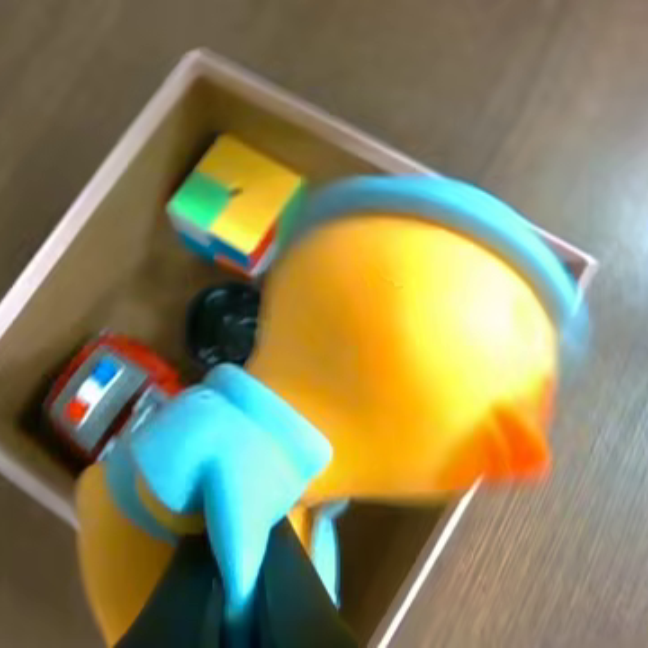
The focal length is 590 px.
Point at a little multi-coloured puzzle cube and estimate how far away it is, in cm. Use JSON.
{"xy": [240, 189], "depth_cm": 29.3}
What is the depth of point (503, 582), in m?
0.29
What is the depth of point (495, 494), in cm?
29.7
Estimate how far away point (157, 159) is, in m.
0.28
